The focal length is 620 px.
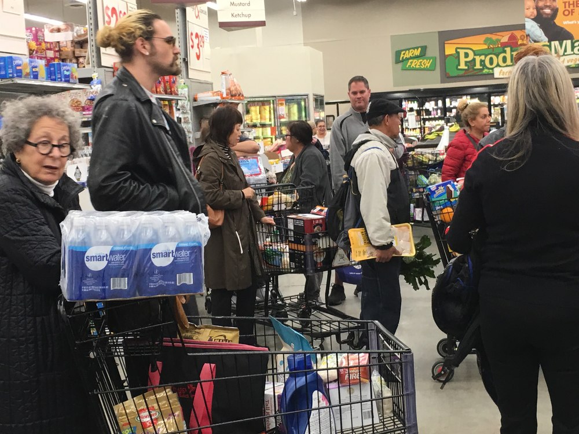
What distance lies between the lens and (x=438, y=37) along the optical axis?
17547mm

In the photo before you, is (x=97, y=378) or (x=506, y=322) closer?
(x=97, y=378)

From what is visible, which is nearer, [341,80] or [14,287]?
[14,287]

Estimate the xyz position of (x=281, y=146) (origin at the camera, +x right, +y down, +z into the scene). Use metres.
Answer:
(-0.11, -1.02, 9.02)

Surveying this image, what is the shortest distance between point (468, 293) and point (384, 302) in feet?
3.98

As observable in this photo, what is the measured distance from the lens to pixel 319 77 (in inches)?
559

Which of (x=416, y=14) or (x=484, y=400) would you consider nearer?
(x=484, y=400)

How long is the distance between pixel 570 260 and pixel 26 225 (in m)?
1.72

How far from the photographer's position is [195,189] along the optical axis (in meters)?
2.09

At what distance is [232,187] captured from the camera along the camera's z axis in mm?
4203

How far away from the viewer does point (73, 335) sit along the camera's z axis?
63.7 inches

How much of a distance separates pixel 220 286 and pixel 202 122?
2.52 meters

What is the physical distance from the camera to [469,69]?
17.3m

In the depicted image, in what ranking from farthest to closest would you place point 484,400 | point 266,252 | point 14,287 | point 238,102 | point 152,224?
point 238,102, point 266,252, point 484,400, point 14,287, point 152,224

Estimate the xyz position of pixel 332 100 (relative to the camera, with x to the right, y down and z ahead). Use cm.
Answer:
(123, -330, 1777)

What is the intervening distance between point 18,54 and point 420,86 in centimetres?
1455

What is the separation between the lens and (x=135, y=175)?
80.2 inches

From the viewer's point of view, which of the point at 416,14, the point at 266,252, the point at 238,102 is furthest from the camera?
the point at 416,14

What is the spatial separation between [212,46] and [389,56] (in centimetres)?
520

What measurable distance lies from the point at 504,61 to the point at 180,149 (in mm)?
16619

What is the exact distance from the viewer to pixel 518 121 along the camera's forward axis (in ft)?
7.06

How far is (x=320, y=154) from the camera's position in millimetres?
5703

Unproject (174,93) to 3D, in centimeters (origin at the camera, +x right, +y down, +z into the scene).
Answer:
(-128, -137, 693)
